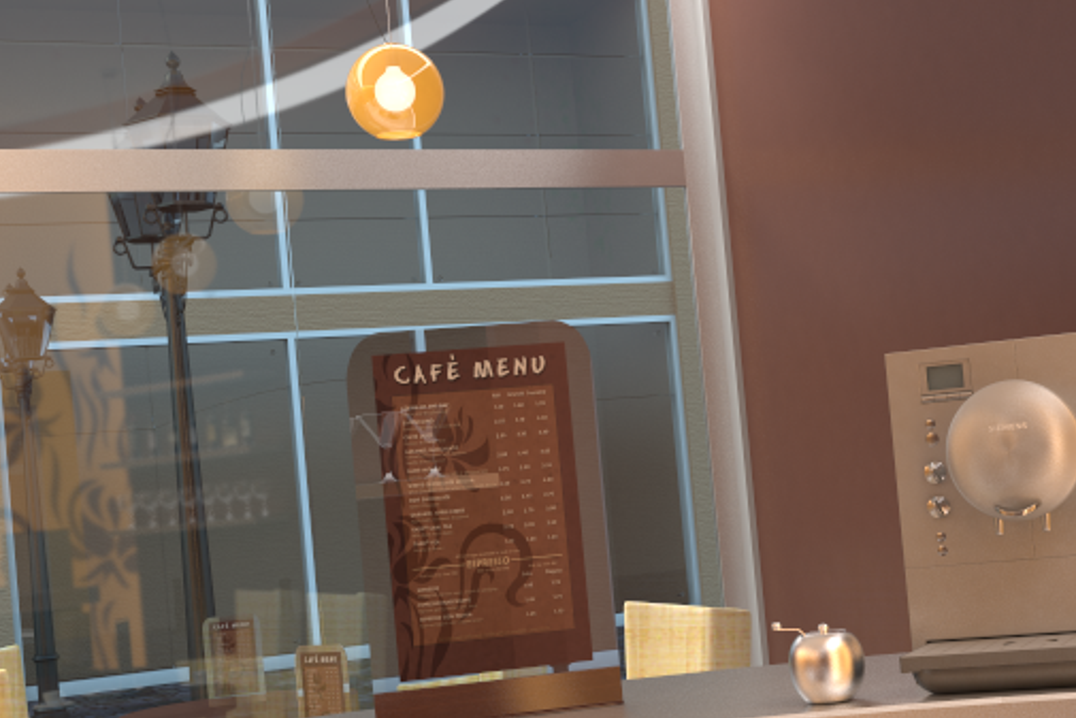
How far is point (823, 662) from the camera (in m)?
1.815
